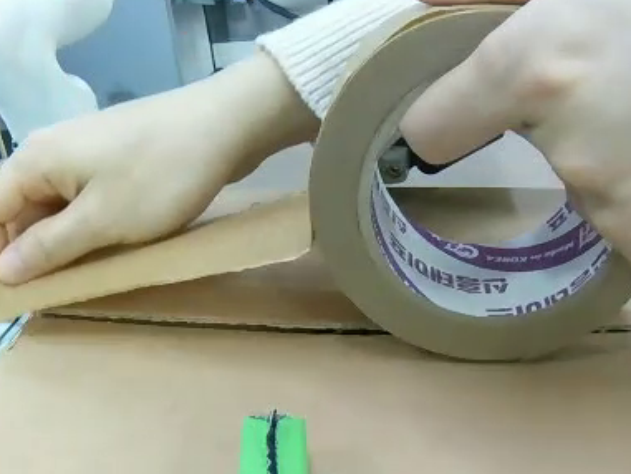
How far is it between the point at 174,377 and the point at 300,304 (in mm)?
57

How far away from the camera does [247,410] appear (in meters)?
0.183

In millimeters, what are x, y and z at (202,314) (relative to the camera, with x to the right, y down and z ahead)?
(-43, 30, 228)

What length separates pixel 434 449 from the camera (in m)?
0.164

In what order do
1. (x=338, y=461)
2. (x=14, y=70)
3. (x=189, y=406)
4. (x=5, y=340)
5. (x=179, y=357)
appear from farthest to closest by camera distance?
(x=5, y=340) > (x=14, y=70) > (x=179, y=357) > (x=189, y=406) > (x=338, y=461)

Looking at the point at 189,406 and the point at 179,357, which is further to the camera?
the point at 179,357

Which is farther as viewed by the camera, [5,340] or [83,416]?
[5,340]

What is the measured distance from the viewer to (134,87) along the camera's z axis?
3.764 metres

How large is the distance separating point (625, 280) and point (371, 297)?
8.5 cm

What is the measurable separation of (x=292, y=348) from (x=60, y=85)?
51.1 centimetres

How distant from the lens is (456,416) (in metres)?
0.174

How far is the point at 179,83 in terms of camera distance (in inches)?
147.85

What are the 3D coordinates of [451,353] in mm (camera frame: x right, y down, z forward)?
(47, 39, 199)

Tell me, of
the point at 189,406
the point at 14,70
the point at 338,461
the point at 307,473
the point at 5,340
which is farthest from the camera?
the point at 5,340

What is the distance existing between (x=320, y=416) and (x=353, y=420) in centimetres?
1.0

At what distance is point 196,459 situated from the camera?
6.52 inches

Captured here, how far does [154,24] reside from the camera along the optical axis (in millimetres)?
3523

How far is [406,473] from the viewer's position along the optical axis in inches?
6.20

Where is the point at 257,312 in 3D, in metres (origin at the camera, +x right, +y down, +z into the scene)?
(-0.022, 0.029, 0.227)

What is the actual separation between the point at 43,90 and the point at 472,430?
56.3cm

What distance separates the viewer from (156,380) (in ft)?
0.650

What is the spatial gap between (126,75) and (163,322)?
3.845 metres

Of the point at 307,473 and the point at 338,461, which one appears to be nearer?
the point at 307,473
